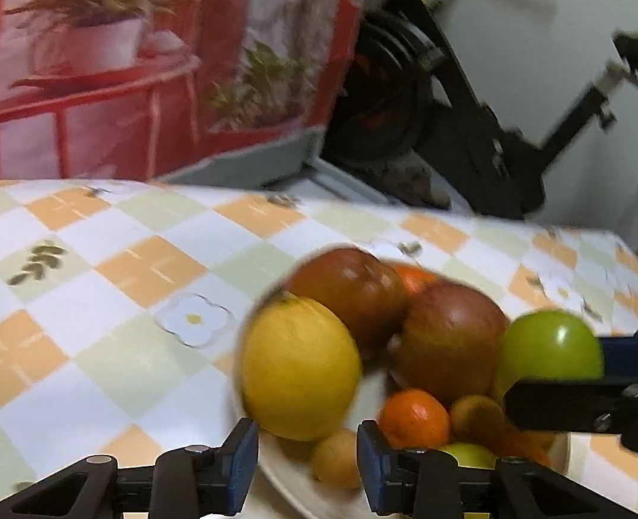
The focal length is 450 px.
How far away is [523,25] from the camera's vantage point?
1159 millimetres

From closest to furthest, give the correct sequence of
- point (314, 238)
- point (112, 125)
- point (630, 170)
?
point (314, 238) → point (112, 125) → point (630, 170)

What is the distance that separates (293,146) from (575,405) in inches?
47.02

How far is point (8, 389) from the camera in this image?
0.19 m

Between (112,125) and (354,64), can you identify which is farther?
(354,64)

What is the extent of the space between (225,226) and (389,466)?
266 mm

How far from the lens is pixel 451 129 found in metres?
1.21

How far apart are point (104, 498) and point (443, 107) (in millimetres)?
1289

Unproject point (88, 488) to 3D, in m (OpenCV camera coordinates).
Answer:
(-0.047, 0.045, 0.072)

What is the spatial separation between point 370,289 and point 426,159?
1186 mm

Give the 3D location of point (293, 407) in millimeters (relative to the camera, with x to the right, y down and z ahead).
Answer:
(-10, 61, 178)

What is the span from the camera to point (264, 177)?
1.23 metres

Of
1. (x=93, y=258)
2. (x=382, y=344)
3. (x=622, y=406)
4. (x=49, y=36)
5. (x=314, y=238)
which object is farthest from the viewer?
(x=49, y=36)

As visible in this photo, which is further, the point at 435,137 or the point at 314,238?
the point at 435,137

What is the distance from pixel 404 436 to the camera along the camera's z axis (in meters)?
0.19

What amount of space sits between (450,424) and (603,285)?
33.8 centimetres

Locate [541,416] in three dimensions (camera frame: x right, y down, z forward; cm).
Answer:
(7.9, 5.2, 13.5)

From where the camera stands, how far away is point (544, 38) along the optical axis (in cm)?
113.6

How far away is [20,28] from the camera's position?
0.47 meters

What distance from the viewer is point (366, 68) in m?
1.24

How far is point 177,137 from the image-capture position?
875mm

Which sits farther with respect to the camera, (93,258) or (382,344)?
(93,258)

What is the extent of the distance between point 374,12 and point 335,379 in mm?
1253
